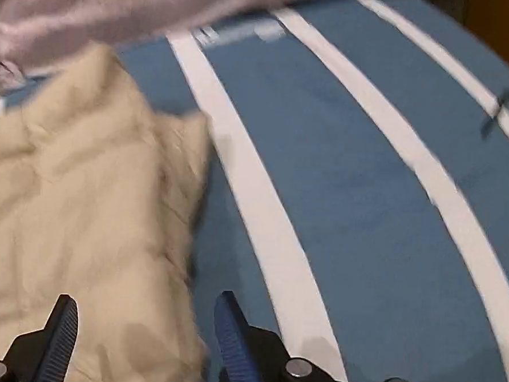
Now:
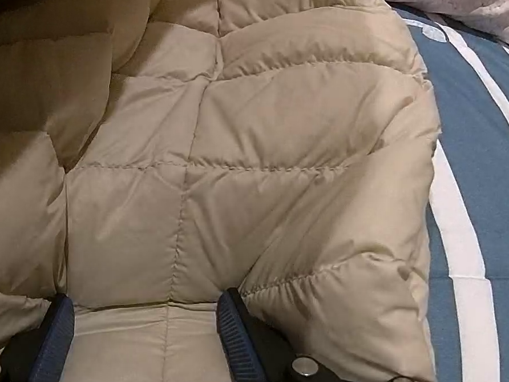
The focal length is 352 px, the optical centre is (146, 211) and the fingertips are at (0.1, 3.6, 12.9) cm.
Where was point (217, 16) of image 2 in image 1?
[26, 137]
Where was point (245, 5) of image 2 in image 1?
[42, 125]
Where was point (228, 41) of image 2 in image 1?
[36, 158]
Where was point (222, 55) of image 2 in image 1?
[33, 171]
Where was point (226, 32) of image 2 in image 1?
[35, 148]
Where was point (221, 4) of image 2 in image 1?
[27, 127]
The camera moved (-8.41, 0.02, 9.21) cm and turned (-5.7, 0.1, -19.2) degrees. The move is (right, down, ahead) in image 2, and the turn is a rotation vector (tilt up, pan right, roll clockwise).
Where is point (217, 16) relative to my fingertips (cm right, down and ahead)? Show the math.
Same point in image 1: (26, 137)
Lens distortion: too large to triangulate
Estimated depth ≈ 14.8 cm
Right of the camera ≈ 3.4 cm
Down from the camera ≈ -9.4 cm
Offset = (right, down, depth) − fingertips = (3.4, -9.4, 14.8) − (0.1, 3.6, 12.9) = (3.3, -13.0, 1.9) cm
Between the fingers? no
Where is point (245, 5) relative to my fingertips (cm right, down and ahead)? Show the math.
Same point in image 1: (42, 125)
Lens distortion: too large to triangulate
Estimated depth ≈ 14.1 cm
Right of the camera ≈ 4.7 cm
Down from the camera ≈ -9.8 cm
Offset = (right, down, depth) − fingertips = (4.7, -9.8, 14.1) − (0.1, 3.6, 12.9) = (4.6, -13.4, 1.2) cm
Between the fingers? no
